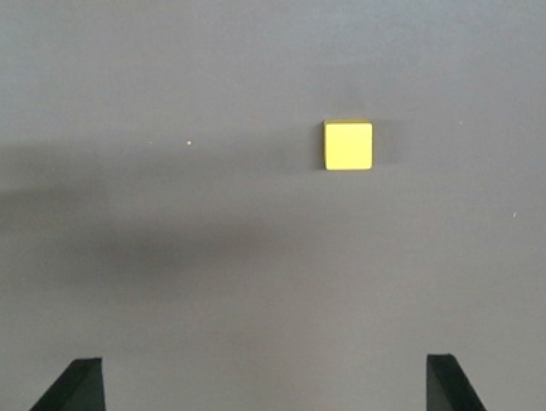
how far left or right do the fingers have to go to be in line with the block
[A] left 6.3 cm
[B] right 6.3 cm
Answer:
[B]
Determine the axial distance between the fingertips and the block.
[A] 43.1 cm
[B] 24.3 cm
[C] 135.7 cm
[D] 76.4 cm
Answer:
[A]
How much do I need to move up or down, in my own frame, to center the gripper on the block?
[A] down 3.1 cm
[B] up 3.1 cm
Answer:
[B]
